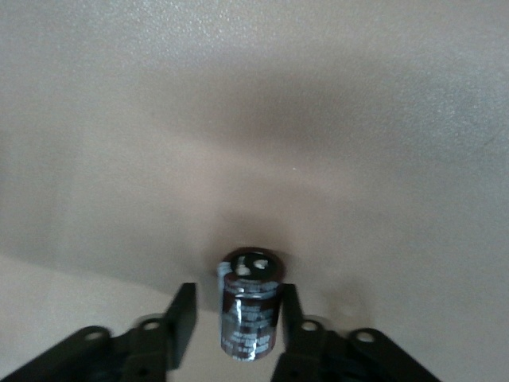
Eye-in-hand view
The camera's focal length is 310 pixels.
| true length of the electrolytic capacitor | 5.2cm |
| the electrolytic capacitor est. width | 2.8cm |
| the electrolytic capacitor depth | 13.4cm |
